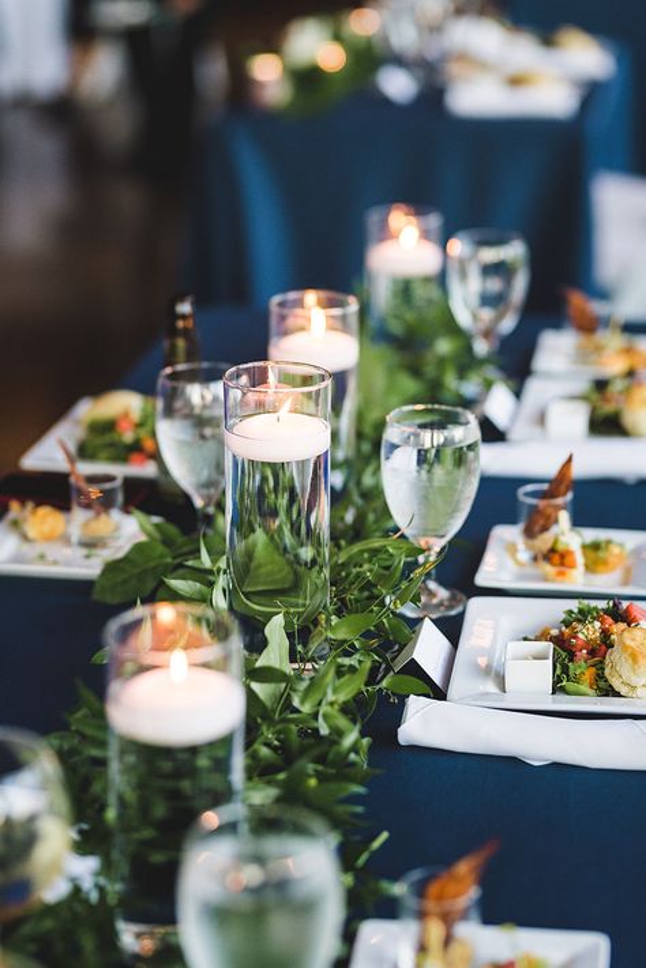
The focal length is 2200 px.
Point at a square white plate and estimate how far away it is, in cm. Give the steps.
Pixel: (71, 437)
Edges: (36, 441), (156, 470)
Size in the image = √((156 − 36)² + (470 − 441)²) = 123 px
Real size ≈ 12.0 cm
Distance from the camera = focal length × real size ÷ size in the image = 2200 × 12.0 ÷ 123 = 214.6 cm
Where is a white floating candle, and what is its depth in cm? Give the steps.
Pixel: (176, 704)
Edges: (106, 708), (244, 701)
Size in the image = √((244 − 106)² + (708 − 701)²) = 138 px
Real size ≈ 8.4 cm
Distance from the camera = focal length × real size ÷ size in the image = 2200 × 8.4 ÷ 138 = 133.9 cm
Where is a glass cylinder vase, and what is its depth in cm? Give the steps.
Pixel: (277, 490)
Edges: (277, 362), (293, 643)
Size in the image = √((293 − 277)² + (643 − 362)²) = 281 px
Real size ≈ 21.2 cm
Distance from the camera = focal length × real size ÷ size in the image = 2200 × 21.2 ÷ 281 = 166.0 cm
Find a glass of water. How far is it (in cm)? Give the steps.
Pixel: (431, 485)
Edges: (428, 403), (434, 616)
Size in the image = √((434 − 428)² + (616 − 403)²) = 213 px
Real size ≈ 16.7 cm
Distance from the camera = focal length × real size ÷ size in the image = 2200 × 16.7 ÷ 213 = 172.5 cm
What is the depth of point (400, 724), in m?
1.609
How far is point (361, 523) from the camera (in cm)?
184.4
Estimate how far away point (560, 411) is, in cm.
216.8
